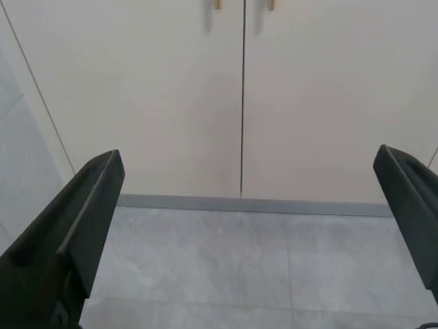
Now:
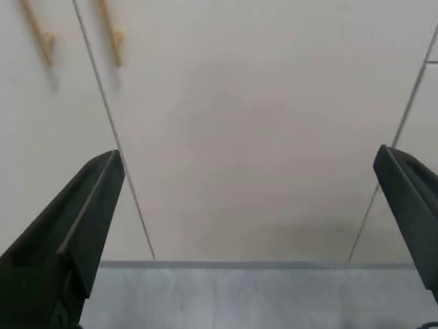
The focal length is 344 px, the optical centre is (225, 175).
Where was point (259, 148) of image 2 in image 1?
[353, 91]
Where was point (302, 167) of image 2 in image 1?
[383, 109]
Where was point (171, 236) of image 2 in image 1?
[259, 174]
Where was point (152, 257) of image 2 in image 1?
[237, 196]
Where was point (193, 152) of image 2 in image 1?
[300, 93]
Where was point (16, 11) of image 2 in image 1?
out of view
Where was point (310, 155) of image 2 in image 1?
[391, 98]
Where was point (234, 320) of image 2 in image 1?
[302, 253]
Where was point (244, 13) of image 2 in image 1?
out of view
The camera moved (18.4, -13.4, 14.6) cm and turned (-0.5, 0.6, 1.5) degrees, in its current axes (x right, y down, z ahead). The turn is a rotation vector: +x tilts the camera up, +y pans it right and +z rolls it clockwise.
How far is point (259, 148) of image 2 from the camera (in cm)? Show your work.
Same point in image 1: (353, 91)
Lens distortion: small
Without the rotation = (353, 91) rotated by (0.5, -0.6, -1.5) degrees = (347, 85)
Disparity in x = 347 - 259 = 88 px
Pixels from centre = 347 - 225 = 122 px
Depth = (focal length * move right - pixels from centre * move ahead) / disparity = (344 * 18.4 - 122 * 14.6) / 88 = (6329.6 - 1781.2) / 88 = 4548.4 / 88 = 51.7 cm
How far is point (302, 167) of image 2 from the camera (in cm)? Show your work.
Same point in image 1: (383, 109)
Lens distortion: small
Without the rotation = (383, 109) rotated by (0.5, -0.6, -1.5) degrees = (377, 102)
Disparity in x = 377 - 302 = 75 px
Pixels from centre = 377 - 225 = 152 px
Depth = (focal length * move right - pixels from centre * move ahead) / disparity = (344 * 18.4 - 152 * 14.6) / 75 = (6329.6 - 2219.2) / 75 = 4110.4 / 75 = 54.8 cm
